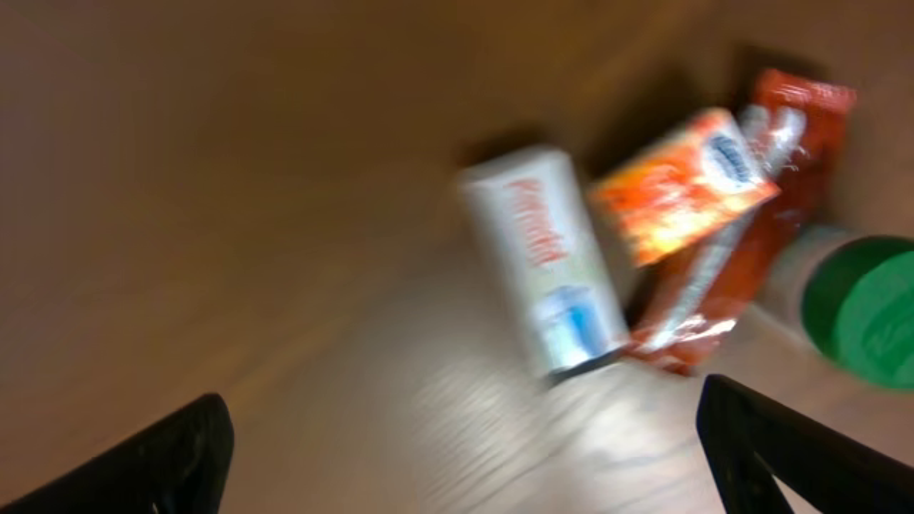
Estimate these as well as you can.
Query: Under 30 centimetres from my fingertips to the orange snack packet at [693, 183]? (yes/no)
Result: yes
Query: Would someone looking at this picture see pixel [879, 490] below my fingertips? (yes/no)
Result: yes
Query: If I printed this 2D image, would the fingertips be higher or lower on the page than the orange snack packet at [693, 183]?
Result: lower
